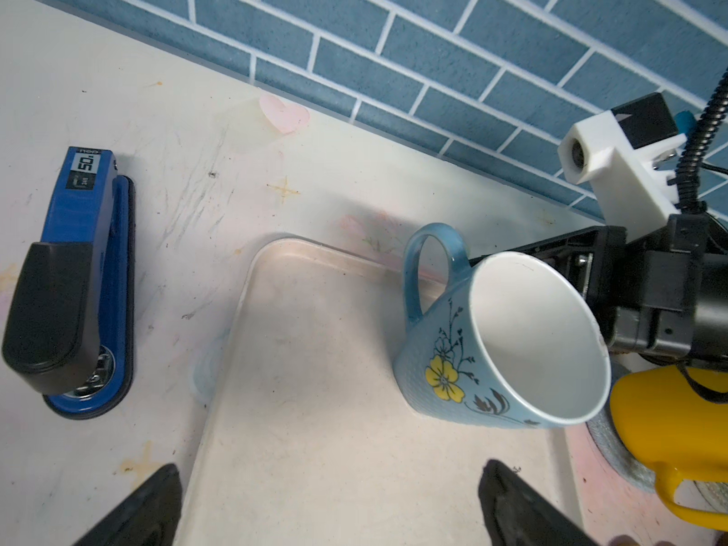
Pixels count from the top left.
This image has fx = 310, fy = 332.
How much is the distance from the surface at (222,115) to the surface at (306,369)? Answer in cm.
23.9 cm
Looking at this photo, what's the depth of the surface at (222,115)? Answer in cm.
29.0 cm
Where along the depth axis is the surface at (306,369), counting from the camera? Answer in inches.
8.2 in
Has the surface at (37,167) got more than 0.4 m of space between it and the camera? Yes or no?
no
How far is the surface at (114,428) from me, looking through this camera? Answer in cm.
15.2 cm
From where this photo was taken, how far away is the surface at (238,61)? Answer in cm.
34.9 cm
